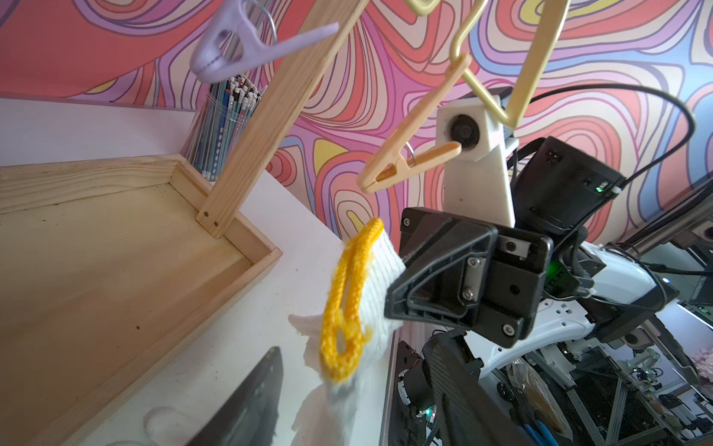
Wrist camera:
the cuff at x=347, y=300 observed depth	10 cm
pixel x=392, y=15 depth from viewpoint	55 cm
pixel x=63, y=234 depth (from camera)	28 cm
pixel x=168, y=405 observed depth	24 cm
